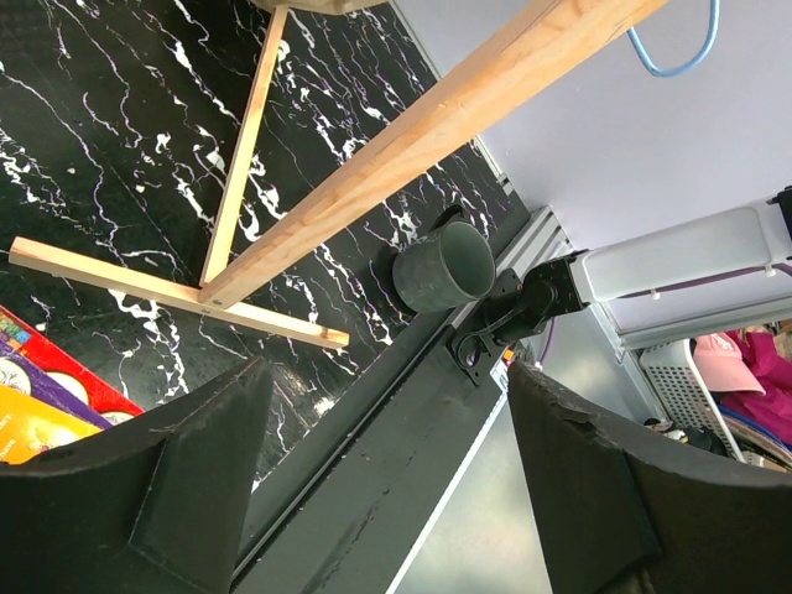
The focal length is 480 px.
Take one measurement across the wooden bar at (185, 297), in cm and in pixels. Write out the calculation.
Actual size ≈ 26.7 cm
Edges: (12, 249), (346, 343)
Size in pixels = √((346 − 12)² + (343 − 249)²) = 347 px
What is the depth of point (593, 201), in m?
0.82
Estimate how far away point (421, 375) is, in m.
0.55
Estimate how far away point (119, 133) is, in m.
0.40
